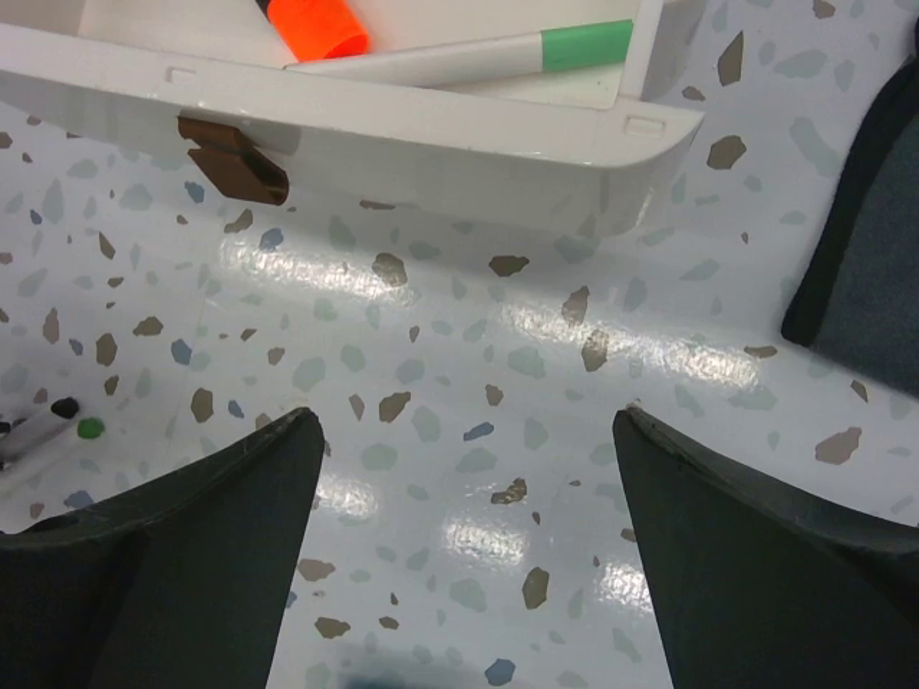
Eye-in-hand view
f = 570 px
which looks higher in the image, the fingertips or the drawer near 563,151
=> the drawer near 563,151
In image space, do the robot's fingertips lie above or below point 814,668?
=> above
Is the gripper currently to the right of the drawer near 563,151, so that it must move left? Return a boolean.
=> false
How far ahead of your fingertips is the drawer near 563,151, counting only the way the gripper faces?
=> 1.5 in
